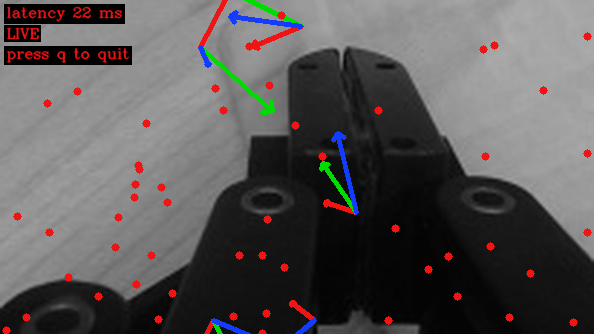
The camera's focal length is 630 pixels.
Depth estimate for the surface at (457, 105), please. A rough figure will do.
Approx. 0.11 m

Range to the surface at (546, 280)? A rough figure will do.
Approx. 0.06 m

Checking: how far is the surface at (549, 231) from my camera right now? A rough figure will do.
Approx. 0.07 m

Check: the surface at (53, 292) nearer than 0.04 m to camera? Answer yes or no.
No

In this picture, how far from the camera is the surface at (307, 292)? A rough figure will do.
Approx. 0.06 m

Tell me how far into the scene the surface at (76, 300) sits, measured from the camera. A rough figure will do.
Approx. 0.07 m

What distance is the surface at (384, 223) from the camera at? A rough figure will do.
Approx. 0.08 m

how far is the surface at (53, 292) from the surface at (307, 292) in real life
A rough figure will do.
Approx. 0.03 m

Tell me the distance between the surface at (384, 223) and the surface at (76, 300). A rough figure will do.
Approx. 0.04 m

